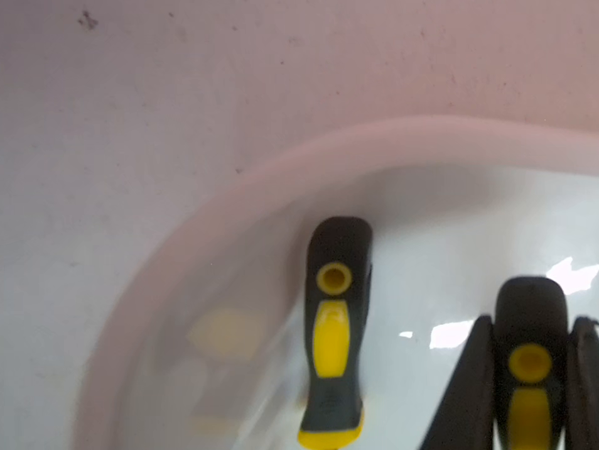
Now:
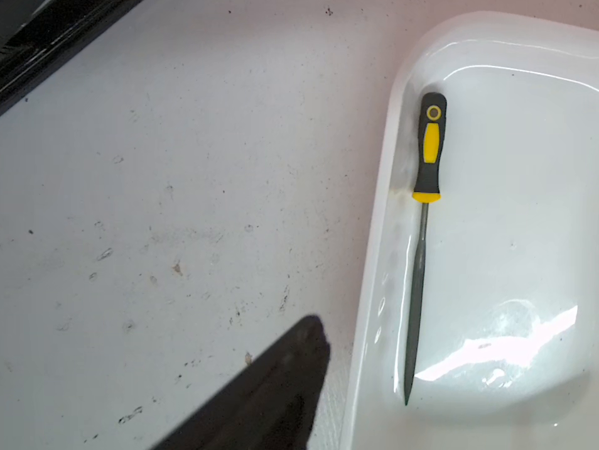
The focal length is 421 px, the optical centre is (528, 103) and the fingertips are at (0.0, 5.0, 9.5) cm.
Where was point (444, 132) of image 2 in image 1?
[364, 308]
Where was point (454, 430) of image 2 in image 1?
out of view
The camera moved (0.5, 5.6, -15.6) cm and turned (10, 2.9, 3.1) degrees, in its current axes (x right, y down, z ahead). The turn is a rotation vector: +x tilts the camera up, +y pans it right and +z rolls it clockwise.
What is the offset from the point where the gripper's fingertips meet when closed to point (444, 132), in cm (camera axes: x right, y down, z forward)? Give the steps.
Same point in image 1: (364, 308)
Lens distortion: small
With the camera's turn undone = (364, 308) rotated by (-10, -2.9, -3.1) degrees = (334, 426)
Shift in y = 426 - 132 = 294 px
Pixels from centre = 426 - 103 = 323 px
Depth = (focal length * move down - pixels from centre * move ahead) / shift = (421 * 5.6 - 323 * (-15.6)) / 294 = (2357.6 - (-5038.8)) / 294 = 7396.4 / 294 = 25.2 cm
Right of the camera = (x - centre x) * depth / focal length = (444 - 528) * 25.2 / 421 = -5.0 cm
Down from the camera = (y - centre y) * depth / focal length = (132 - 103) * 25.2 / 421 = 1.7 cm
From the fingertips = (right, down, depth) - fingertips = (-5.0, 1.7, 25.2) - (0.0, 5.0, 9.5) = (-5.0, -3.3, 15.7) cm
Between the fingers? no
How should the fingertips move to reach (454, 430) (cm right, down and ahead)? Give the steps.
Same point in image 1: out of view, so can't triangulate
Depth by eye ~ 25.3 cm
Right of the camera ~ -4.5 cm
Down from the camera ~ 18.4 cm
From the fingertips = (right, down, depth) - fingertips = (-4.5, 18.4, 25.3) - (0.0, 5.0, 9.5) = (-4.5, 13.4, 15.8) cm
Between the fingers? no
